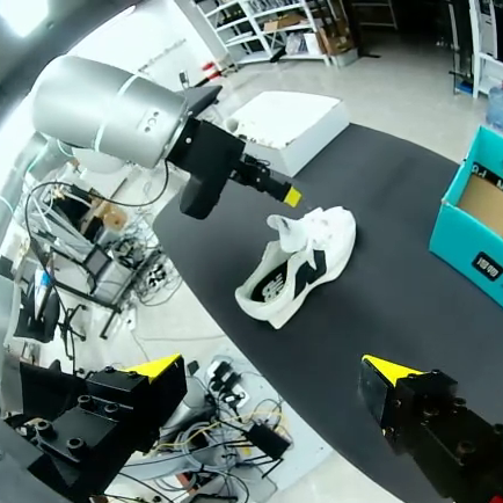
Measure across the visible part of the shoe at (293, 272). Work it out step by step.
Real size ≈ 24.1 cm
Opposite edges: (271, 322), (321, 210)
Size in the image = √((321 − 271)² + (322 − 210)²) = 123 px
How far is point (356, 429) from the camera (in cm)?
35.7
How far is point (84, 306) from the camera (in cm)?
220.4
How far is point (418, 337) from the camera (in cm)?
37.9
